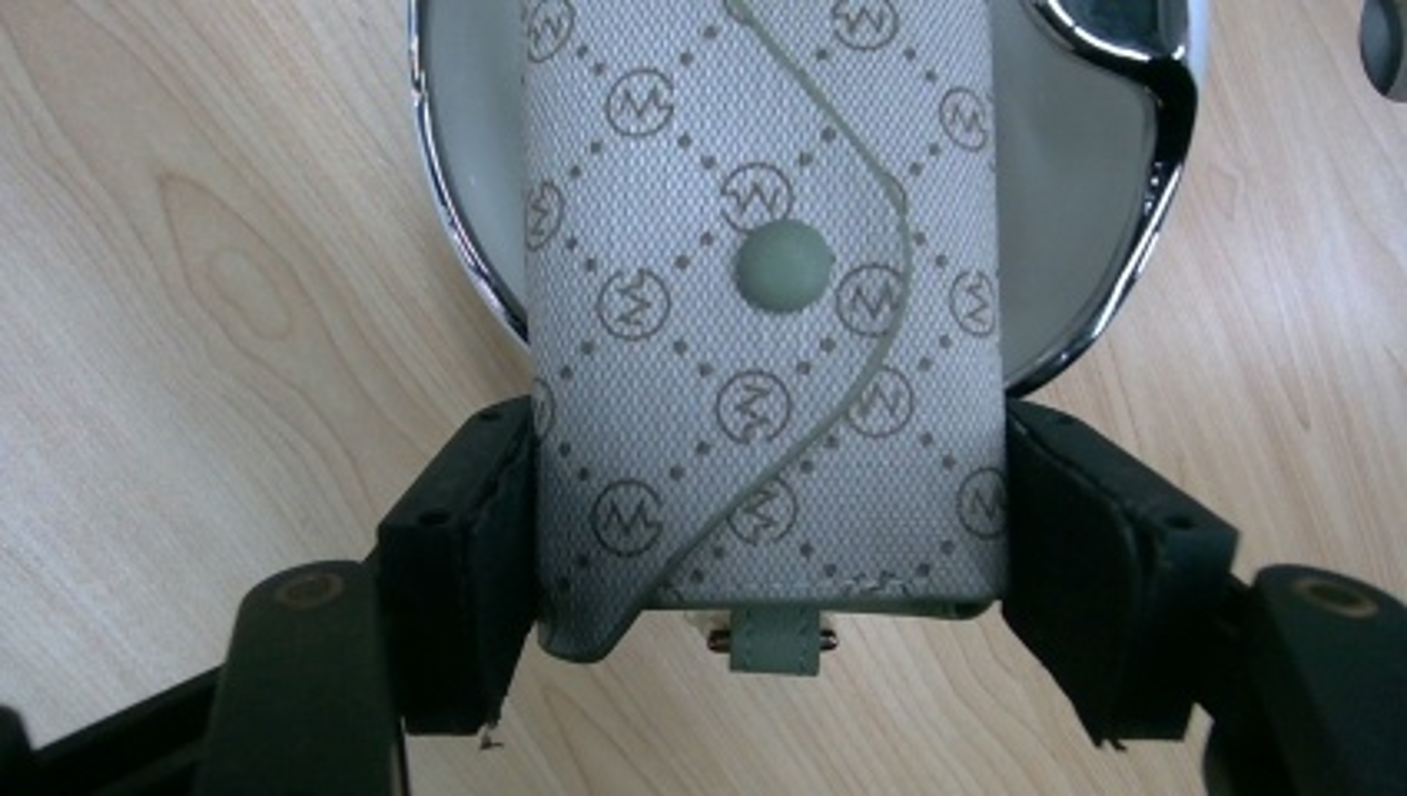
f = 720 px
Where in the image can you see the pouch?
(x=761, y=316)
Locate a dull smooth snap button with one point.
(x=784, y=263)
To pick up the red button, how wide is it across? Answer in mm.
No red button in view.
